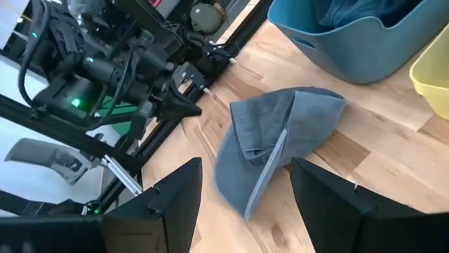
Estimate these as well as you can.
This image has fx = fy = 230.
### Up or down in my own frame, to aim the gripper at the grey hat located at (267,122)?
down

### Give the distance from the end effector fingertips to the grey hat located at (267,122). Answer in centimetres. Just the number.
28.9

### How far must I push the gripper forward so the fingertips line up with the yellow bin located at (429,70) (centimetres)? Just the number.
13.4

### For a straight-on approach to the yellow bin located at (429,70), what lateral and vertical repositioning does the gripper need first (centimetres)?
right 19.0, then up 2.9

